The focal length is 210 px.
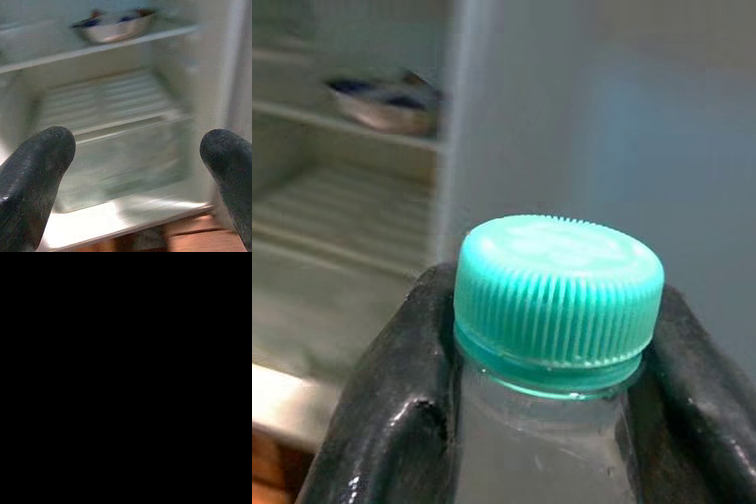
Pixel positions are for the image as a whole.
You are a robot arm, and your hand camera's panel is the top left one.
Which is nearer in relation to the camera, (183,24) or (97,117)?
(183,24)

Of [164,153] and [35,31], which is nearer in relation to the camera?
[35,31]

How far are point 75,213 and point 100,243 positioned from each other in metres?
0.111

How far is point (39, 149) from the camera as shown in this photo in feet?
0.242

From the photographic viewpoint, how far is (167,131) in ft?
1.649

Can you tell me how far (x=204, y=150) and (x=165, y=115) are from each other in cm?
37.8

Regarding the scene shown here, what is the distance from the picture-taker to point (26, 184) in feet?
0.203

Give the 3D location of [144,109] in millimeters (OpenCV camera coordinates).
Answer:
(42, -37, 484)

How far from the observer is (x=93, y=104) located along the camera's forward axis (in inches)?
21.08

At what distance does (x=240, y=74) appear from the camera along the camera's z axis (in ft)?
1.066

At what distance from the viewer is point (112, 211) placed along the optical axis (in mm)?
576

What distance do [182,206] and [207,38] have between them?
0.412 m

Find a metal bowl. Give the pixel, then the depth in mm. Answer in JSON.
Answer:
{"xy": [113, 26], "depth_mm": 345}

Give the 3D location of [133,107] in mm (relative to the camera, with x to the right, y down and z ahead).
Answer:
(17, -42, 496)

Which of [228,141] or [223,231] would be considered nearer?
[228,141]

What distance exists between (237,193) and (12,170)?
0.076m

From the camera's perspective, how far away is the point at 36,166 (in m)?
0.068

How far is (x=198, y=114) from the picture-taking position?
0.464 m
